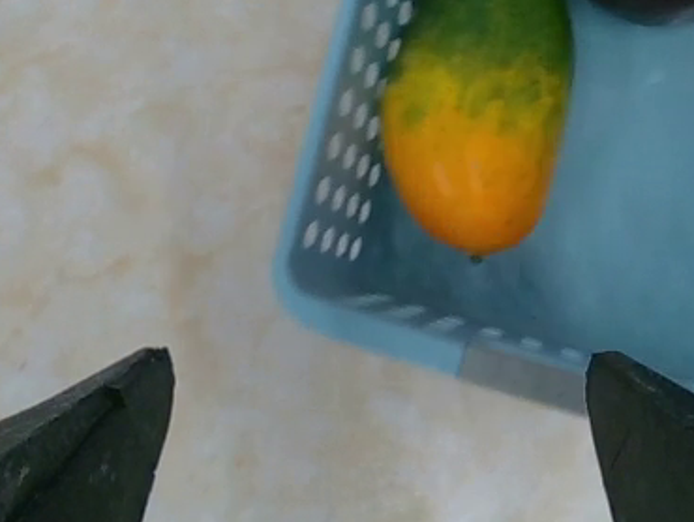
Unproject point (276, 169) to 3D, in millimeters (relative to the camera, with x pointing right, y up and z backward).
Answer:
(-30, 39, -321)

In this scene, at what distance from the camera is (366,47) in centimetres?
24.4

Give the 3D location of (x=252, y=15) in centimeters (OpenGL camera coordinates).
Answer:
(-4.2, 10.9, -33.0)

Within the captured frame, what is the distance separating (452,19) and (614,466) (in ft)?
0.541

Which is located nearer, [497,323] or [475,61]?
[475,61]

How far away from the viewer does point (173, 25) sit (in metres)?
0.340

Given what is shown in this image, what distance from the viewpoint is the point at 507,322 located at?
28.7 cm

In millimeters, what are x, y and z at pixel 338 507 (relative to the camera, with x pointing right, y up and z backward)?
(-3, -102, -303)

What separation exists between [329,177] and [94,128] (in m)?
0.156

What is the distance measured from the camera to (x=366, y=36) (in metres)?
0.242

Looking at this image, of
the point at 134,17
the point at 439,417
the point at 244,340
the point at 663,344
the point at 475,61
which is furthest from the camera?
the point at 134,17

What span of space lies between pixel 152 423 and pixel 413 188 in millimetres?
134

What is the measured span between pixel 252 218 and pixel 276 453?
0.100 metres

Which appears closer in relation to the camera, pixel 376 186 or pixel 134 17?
pixel 376 186

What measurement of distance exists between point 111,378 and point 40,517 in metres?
0.034

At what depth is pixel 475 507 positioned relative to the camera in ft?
0.945

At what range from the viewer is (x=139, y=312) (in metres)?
0.333

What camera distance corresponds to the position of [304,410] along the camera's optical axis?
0.310 m

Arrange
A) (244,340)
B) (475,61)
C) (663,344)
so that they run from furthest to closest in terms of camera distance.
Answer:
(244,340), (663,344), (475,61)

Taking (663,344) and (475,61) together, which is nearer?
(475,61)

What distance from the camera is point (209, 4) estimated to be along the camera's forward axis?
0.336 m

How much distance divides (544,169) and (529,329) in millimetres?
70

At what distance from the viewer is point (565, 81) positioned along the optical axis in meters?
0.247
